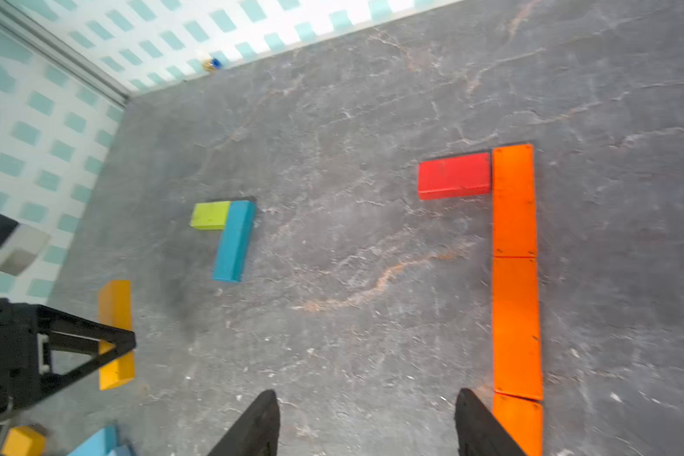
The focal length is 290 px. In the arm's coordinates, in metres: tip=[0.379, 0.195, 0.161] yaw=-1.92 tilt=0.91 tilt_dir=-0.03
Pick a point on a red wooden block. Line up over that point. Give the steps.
Red wooden block: pixel (453, 175)
Going straight down, the gripper lands at: (442, 391)
Offset right in the image ≈ 0.028 m
Offset up in the image ≈ 0.161 m
Image right, in the arm's axes = (cos(yaw), sin(yaw)) = (cos(-1.92), sin(-1.92)) = (-0.342, -0.940)
Image up, in the arm's axes = (-sin(yaw), cos(yaw)) = (0.940, -0.342)
Move = offset right × image right + offset up × image up = 0.028 × (-0.342, -0.940) + 0.161 × (0.940, -0.342) = (0.142, -0.081) m
Goal = tip + move = (0.379, 0.195) + (0.142, -0.081) = (0.521, 0.114) m
Distance to move = √(0.142² + (-0.081)²) = 0.163 m
Already lined up (within 0.02 m)? 0.163 ≥ 0.02, so no
